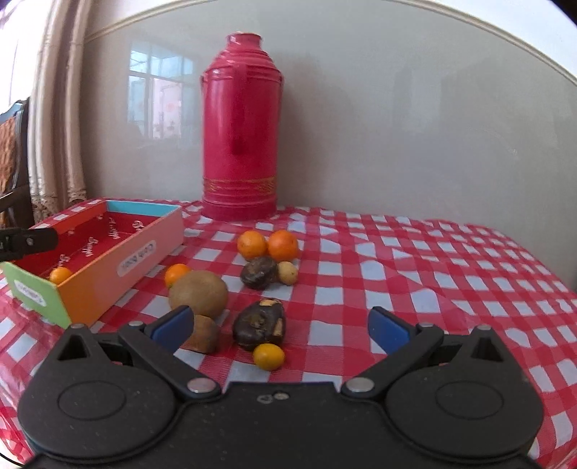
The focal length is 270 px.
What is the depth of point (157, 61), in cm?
47.6
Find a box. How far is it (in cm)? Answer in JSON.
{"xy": [119, 260], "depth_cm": 22.7}
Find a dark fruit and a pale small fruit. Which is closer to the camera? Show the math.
Dark fruit: pixel (260, 323), depth ≈ 19.0 cm
Pale small fruit: pixel (287, 272), depth ≈ 27.1 cm
Comparison: 19.0 < 27.1
Answer: dark fruit
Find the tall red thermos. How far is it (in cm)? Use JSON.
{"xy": [240, 126], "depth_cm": 37.2}
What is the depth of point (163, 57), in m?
0.472
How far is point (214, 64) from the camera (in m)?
0.359
